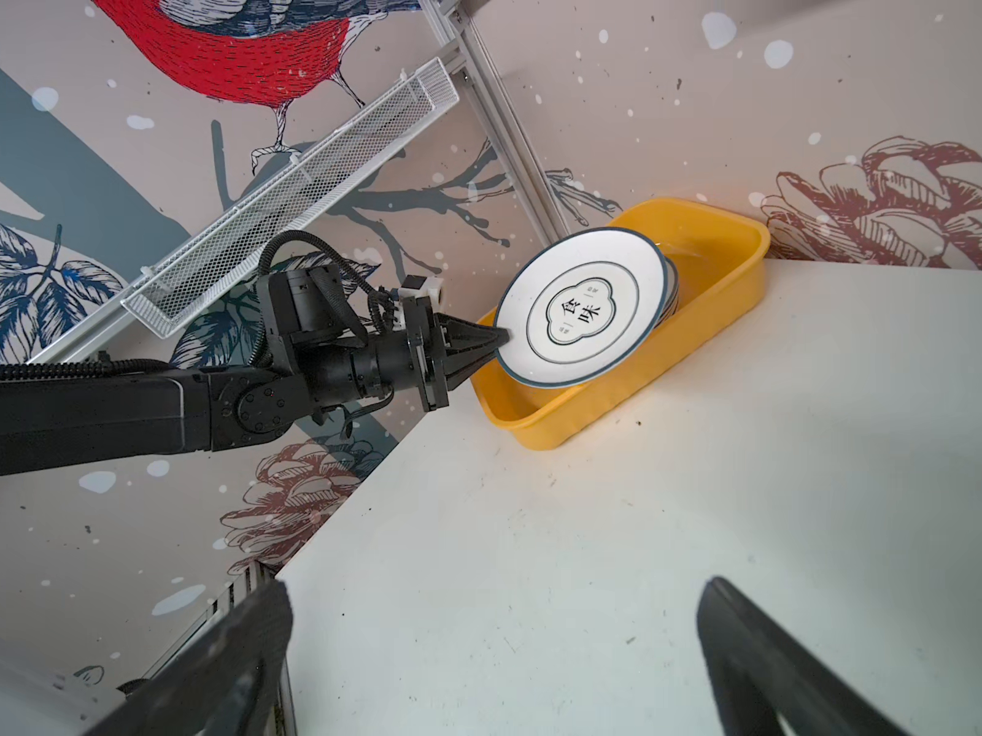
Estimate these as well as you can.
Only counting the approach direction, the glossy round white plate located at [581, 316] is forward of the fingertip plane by thirty-two centimetres.
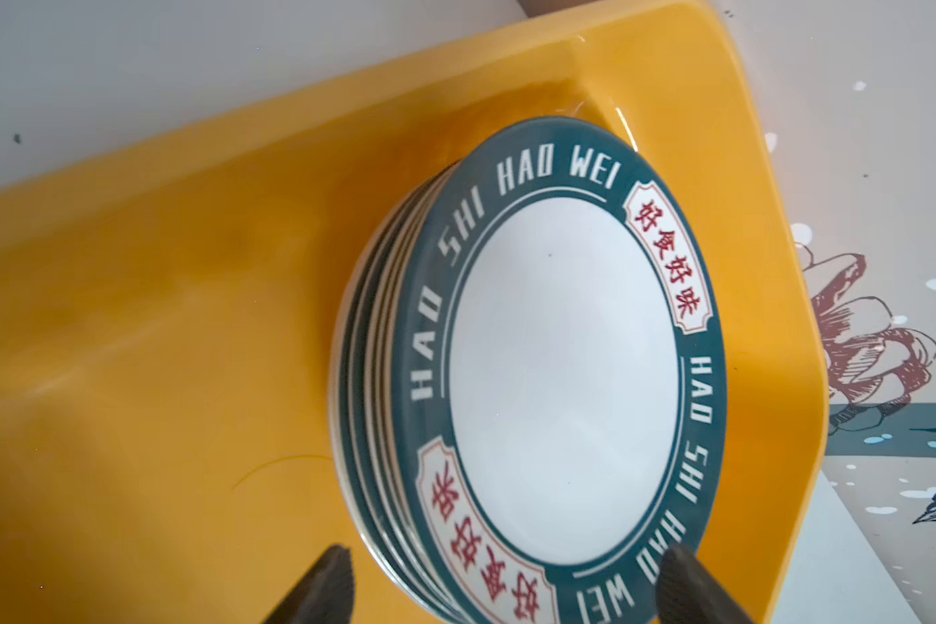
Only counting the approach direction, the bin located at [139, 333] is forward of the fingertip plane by five centimetres.
